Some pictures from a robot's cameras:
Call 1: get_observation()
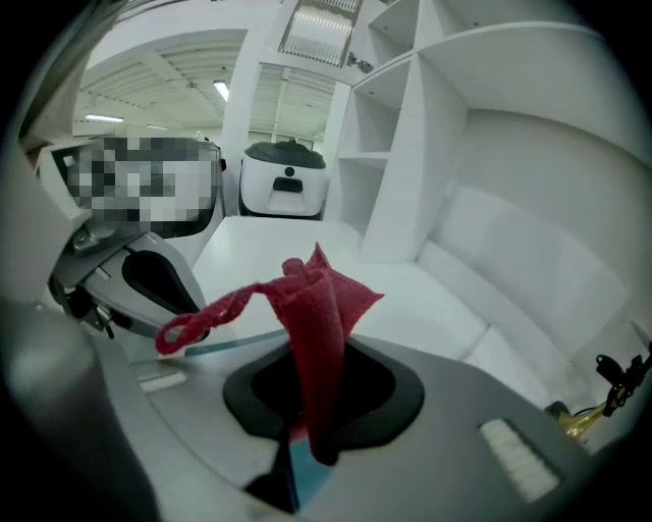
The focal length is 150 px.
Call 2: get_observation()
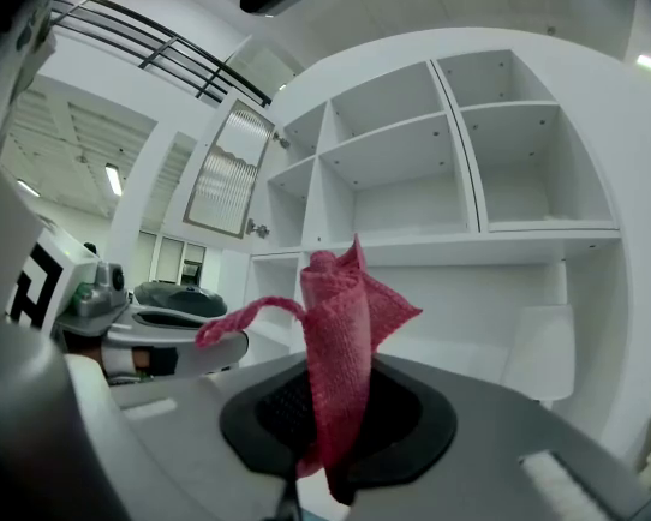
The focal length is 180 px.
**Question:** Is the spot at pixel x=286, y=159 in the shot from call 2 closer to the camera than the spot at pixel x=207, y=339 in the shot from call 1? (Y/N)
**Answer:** N

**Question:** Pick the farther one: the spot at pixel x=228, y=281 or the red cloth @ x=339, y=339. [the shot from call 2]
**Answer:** the spot at pixel x=228, y=281

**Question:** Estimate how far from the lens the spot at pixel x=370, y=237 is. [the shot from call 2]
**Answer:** 62.9 centimetres

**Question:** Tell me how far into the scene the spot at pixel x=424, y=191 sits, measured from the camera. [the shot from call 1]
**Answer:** 32.3 centimetres

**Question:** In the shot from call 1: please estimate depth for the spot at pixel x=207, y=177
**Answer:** 66.9 centimetres

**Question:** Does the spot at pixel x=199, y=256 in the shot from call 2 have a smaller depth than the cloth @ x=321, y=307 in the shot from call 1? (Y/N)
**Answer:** N

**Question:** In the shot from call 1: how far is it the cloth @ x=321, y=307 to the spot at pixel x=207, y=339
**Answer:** 17.3 centimetres

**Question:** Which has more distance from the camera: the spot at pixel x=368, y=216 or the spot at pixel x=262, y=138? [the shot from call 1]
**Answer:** the spot at pixel x=262, y=138

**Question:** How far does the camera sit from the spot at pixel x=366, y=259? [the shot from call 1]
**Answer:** 37.6 centimetres

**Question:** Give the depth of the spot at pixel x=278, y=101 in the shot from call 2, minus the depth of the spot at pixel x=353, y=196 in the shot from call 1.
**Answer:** 121.8 centimetres

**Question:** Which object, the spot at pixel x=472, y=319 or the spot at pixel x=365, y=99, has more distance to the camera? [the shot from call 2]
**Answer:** the spot at pixel x=365, y=99

